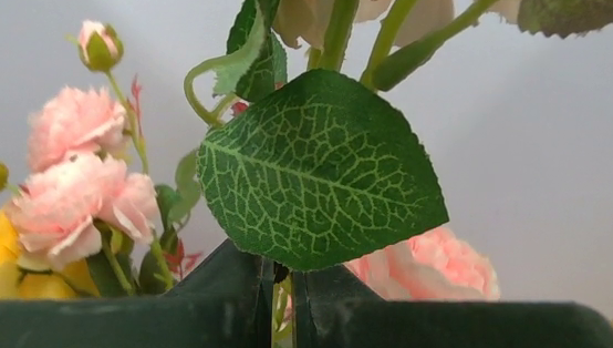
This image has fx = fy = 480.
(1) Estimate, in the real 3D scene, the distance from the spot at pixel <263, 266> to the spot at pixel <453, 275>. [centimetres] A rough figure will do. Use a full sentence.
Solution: The spot at pixel <453, 275> lies at a distance from the spot at pixel <263, 266> of about 11 cm.
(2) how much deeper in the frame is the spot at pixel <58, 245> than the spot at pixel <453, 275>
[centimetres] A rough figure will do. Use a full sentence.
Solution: With the spot at pixel <453, 275> set to zero depth, the spot at pixel <58, 245> sits at 6 cm.
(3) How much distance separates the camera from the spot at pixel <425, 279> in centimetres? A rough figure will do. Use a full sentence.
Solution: The z-distance from the camera to the spot at pixel <425, 279> is 18 cm.
